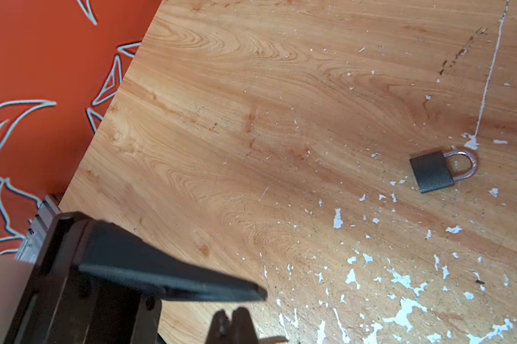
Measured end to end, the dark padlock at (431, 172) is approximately 55 millimeters.
